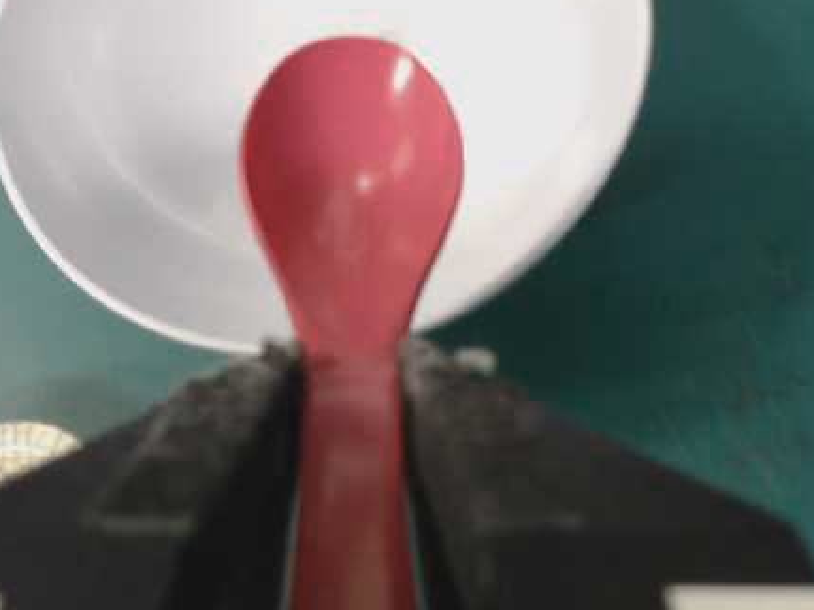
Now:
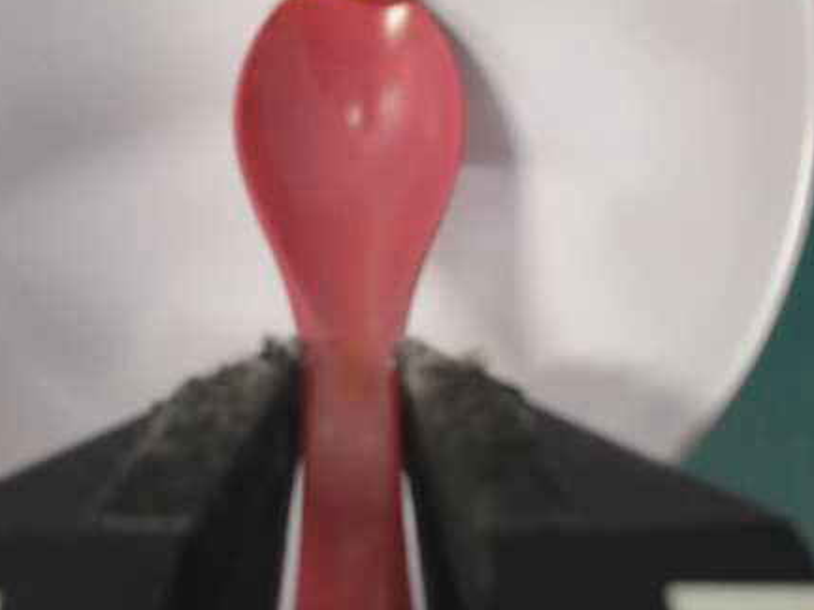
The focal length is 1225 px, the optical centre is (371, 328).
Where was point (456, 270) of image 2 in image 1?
[463, 202]
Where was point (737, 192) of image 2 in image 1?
[631, 53]
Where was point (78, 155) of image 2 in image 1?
[195, 150]
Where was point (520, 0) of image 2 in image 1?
[489, 29]
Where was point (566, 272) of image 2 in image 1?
[537, 173]
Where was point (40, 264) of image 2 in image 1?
[170, 207]
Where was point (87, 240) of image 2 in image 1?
[202, 200]
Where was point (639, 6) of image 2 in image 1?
[563, 2]
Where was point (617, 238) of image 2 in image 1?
[567, 137]
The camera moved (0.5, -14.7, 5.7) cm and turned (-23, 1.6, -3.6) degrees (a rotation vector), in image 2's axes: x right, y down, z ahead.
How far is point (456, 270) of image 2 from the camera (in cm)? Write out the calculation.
Same point in image 1: (463, 202)
Lens distortion: small
Corrected for the turn = (463, 202) rotated by (23, -1.6, 3.6) degrees = (464, -340)
Disparity in y = -340 - 270 = -610 px
Pixels from centre = -340 - 328 = -668 px
Depth = (focal length * move down - pixels from centre * move ahead) / disparity = (1225 * (-14.7) - (-668) * 5.7) / (-610) = (-18007.5 - (-3807.6)) / (-610) = -14199.9 / (-610) = 23.3 cm
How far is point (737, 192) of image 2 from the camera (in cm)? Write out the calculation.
Same point in image 1: (631, 53)
Lens distortion: small
Corrected for the turn = (631, 53) rotated by (23, -1.6, 3.6) degrees = (680, -525)
Disparity in y = -525 - 192 = -717 px
Pixels from centre = -525 - 328 = -853 px
Depth = (focal length * move down - pixels from centre * move ahead) / disparity = (1225 * (-14.7) - (-853) * 5.7) / (-717) = (-18007.5 - (-4862.1)) / (-717) = -13145.4 / (-717) = 18.3 cm
